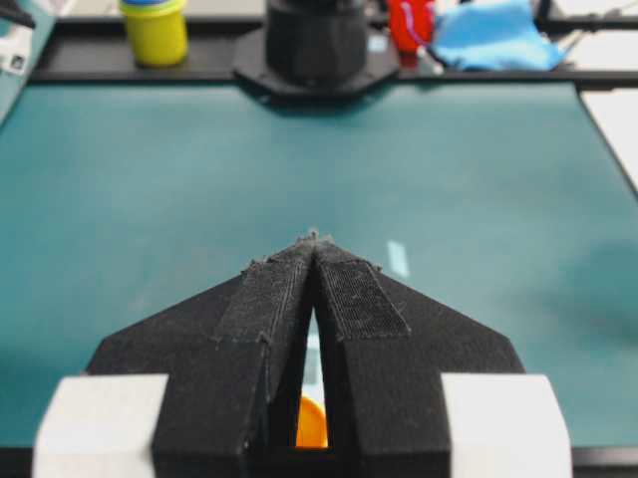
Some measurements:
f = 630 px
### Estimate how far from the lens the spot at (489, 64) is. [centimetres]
~83.3 centimetres

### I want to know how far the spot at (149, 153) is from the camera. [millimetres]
~677 millimetres

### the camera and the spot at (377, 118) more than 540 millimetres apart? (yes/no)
Yes

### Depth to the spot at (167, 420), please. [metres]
~0.058 metres

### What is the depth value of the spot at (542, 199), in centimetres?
~62.2 centimetres

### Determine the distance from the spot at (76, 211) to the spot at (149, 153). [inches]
~4.5 inches

